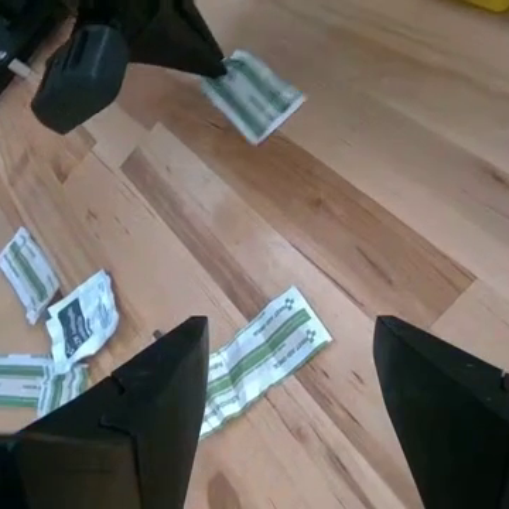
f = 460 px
Measured from the fingertips, the green strip packet at <267, 347> is 12 cm away.
